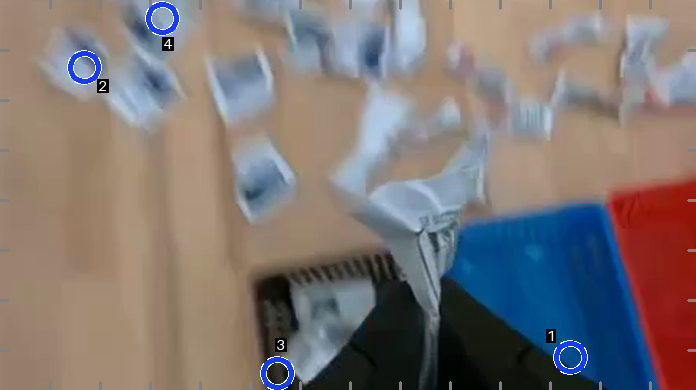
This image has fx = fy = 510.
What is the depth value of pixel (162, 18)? I'd estimate 43.1 cm.
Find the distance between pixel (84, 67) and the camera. Depth: 42.7 cm.
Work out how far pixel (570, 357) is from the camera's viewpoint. Looks like 33.5 cm.
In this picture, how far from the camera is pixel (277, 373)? Estimated at 31.4 cm.
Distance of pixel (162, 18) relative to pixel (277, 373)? I'd say 30.2 cm.
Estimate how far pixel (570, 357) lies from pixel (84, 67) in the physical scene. 43.2 cm
